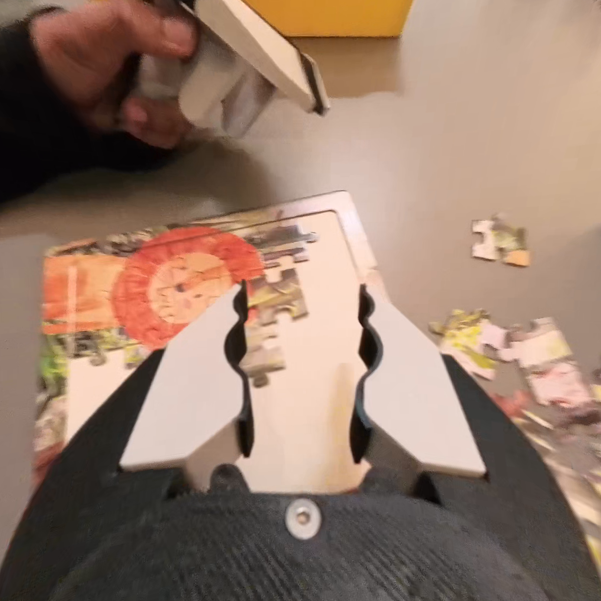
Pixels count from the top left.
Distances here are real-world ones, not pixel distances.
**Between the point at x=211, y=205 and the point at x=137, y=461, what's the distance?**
7.7 inches

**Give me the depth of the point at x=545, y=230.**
8.3 inches

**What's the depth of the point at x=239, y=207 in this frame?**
8.8 inches

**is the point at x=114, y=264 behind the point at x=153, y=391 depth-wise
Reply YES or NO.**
YES

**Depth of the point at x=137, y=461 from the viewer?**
2.4 inches

